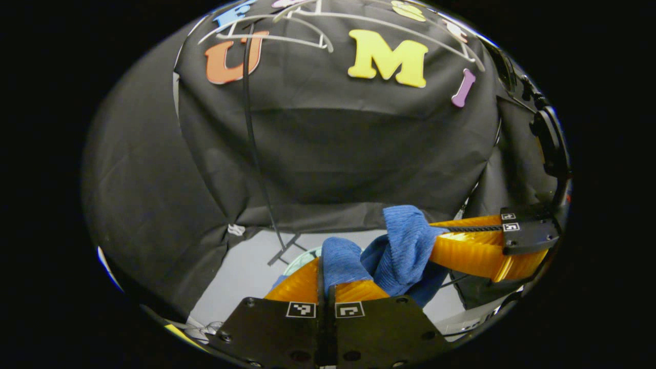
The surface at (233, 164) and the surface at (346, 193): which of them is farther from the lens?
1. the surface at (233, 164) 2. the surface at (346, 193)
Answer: 2
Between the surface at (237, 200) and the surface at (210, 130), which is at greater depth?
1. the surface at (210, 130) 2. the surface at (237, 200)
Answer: 2
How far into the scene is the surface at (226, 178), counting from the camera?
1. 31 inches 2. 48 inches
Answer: 1
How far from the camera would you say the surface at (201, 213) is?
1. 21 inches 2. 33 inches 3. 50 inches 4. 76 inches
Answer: 2
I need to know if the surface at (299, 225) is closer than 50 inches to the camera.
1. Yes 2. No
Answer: 1
